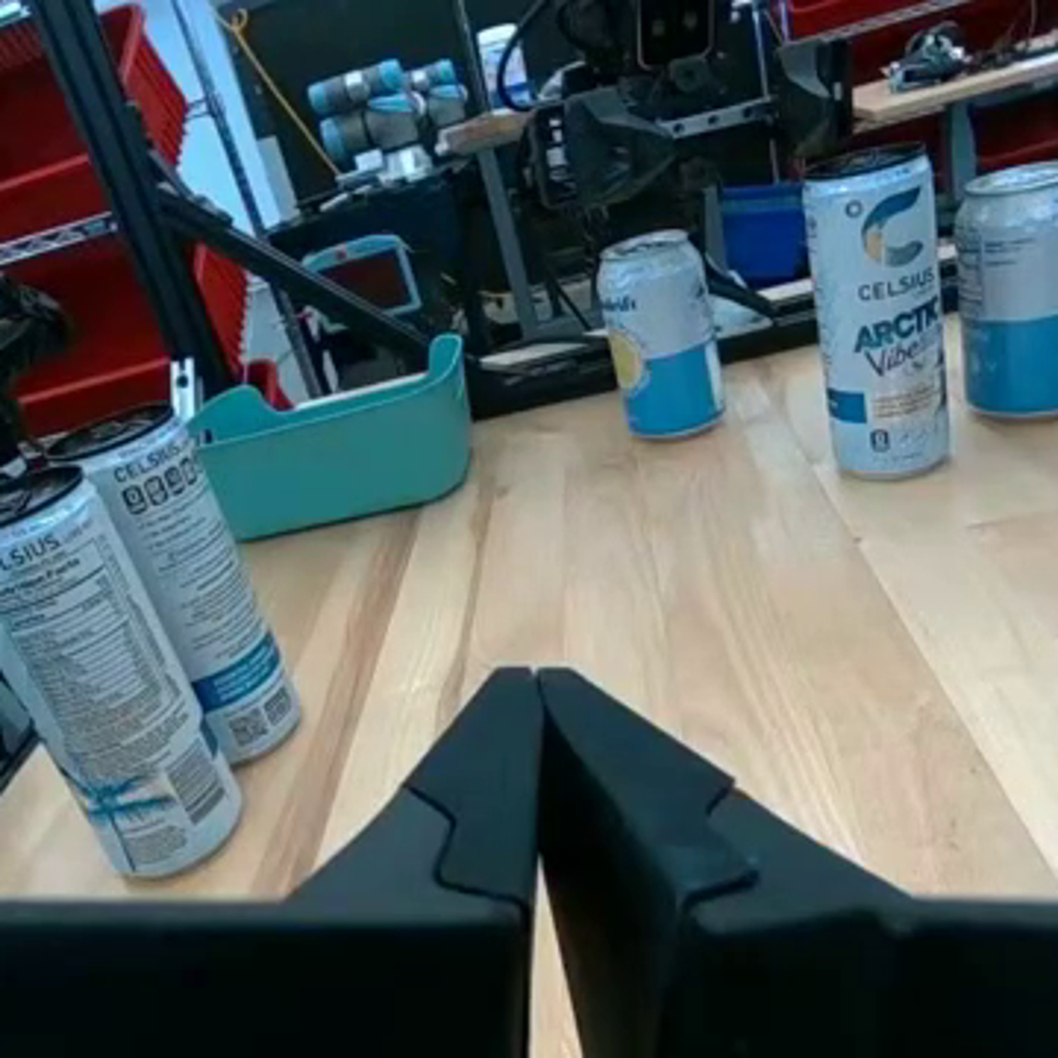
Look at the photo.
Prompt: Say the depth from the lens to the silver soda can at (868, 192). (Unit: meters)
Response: Maybe 0.432 m.

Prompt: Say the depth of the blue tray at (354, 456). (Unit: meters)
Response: Maybe 0.632 m.

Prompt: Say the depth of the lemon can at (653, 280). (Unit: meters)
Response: Maybe 0.575 m.

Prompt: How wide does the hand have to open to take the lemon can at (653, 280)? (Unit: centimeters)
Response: That'd be about 6.4 cm.

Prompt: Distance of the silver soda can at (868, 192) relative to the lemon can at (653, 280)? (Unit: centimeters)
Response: Looks like 15.8 cm.

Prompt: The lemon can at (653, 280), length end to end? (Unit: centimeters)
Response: I make the lemon can at (653, 280) about 12.7 cm.

